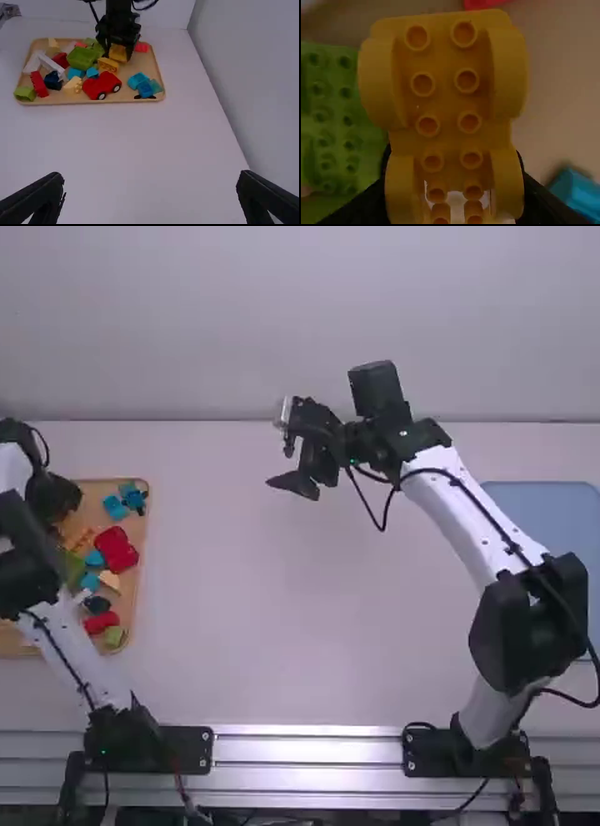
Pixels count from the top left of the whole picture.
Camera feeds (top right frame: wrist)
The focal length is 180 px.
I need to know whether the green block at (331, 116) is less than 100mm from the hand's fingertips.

yes

